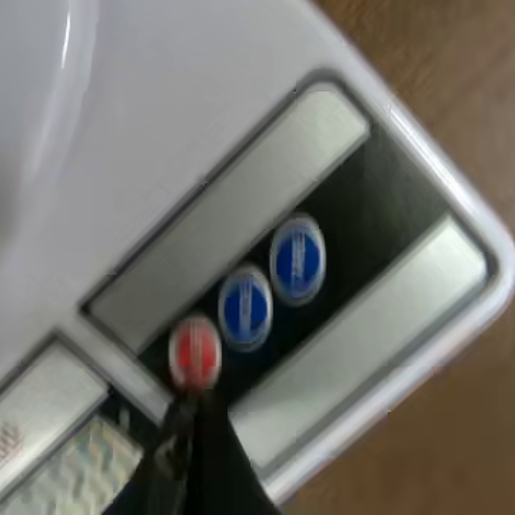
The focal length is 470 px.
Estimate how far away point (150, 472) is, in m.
0.063
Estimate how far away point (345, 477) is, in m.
0.116
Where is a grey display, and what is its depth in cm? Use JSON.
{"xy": [85, 475], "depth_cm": 10.2}
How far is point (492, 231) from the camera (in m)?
0.092
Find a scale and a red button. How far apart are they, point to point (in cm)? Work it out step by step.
Scale: at (219, 86), depth ≈ 8.8 cm
Red button: at (193, 352), depth ≈ 9.7 cm
Offset across the image ≈ 5.2 cm
Depth offset = 9.7 - 8.8 = 0.9 cm
Total distance = √(offset across the image² + depth offset²) = √(5.2² + 0.9²) = 5.3 cm
